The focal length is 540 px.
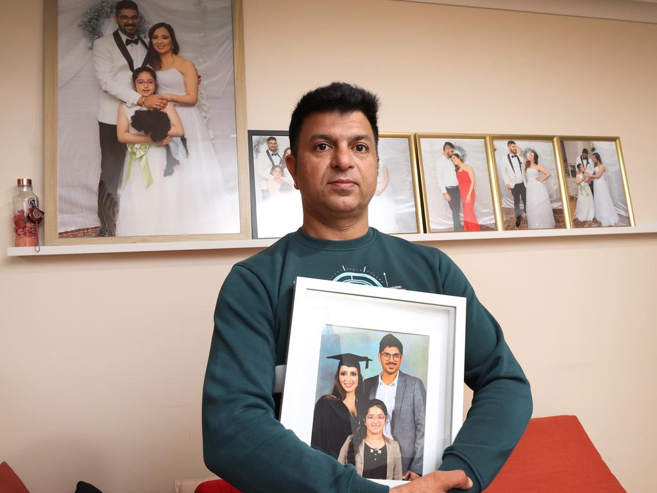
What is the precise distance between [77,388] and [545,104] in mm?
2615

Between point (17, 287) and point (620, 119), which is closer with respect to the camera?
point (17, 287)

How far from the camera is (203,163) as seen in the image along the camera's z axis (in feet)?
7.68

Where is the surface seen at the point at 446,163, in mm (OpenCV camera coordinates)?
(573, -402, 2594)

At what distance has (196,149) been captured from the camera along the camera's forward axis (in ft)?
7.68

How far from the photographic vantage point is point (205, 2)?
2.44 metres

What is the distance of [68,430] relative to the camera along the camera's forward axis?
2.16m

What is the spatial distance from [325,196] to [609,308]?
2105 millimetres

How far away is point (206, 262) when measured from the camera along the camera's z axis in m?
2.32

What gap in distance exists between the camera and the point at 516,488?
1980 mm

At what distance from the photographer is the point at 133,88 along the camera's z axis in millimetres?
2316

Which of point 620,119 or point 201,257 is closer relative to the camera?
point 201,257

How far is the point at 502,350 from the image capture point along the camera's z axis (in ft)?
4.13

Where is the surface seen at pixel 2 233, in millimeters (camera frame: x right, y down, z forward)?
(-1324, -51, 2176)

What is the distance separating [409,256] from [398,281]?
0.31ft

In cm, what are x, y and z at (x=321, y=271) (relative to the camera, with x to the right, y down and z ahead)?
(-2, 6, 125)

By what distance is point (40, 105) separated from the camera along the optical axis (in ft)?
7.43

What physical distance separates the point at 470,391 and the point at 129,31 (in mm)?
2253

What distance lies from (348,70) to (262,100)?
17.9 inches

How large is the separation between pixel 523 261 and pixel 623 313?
2.01ft
